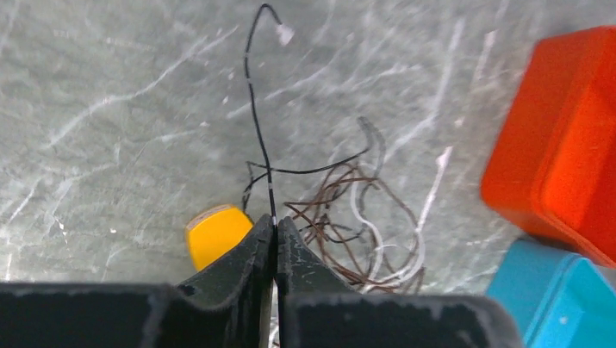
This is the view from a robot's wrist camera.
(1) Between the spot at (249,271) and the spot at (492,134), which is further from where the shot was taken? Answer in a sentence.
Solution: When the spot at (492,134) and the spot at (249,271) are compared by camera distance, the farther is the spot at (492,134).
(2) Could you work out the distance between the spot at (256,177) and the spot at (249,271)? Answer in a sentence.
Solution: As the crow flies, the spot at (256,177) to the spot at (249,271) is 168 mm.
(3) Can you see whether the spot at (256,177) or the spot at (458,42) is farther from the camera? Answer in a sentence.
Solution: Between the spot at (256,177) and the spot at (458,42), the one lying at greater depth is the spot at (458,42).
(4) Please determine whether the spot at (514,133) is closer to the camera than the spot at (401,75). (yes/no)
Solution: no
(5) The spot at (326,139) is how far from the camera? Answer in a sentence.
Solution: The spot at (326,139) sits 276 mm from the camera.
